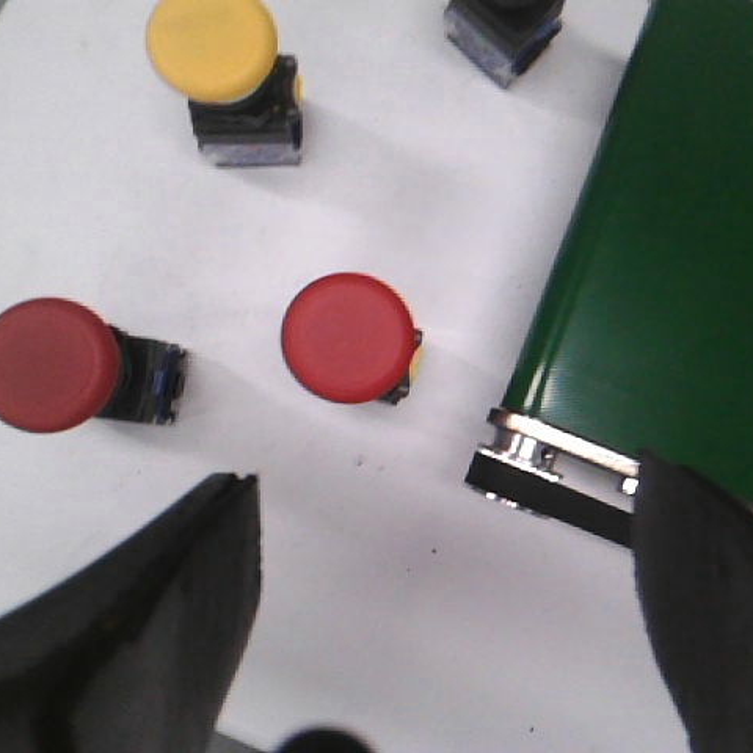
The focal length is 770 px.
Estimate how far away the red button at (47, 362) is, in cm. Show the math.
Actual size ≈ 3.7 cm
Endpoints: (47, 298), (47, 432)
Size in the image = 432 − 298 = 134 px
Depth = focal length × actual size / size in the image = 770 × 3.7 / 134 = 21.3 cm
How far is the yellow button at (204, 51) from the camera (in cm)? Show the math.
Actual size ≈ 3.7 cm
Endpoints: (148, 51), (276, 51)
Size in the image = 276 − 148 = 128 px
Depth = focal length × actual size / size in the image = 770 × 3.7 / 128 = 22.3 cm
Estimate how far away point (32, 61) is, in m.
0.301
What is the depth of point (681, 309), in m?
0.232
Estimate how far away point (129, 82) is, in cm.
30.2
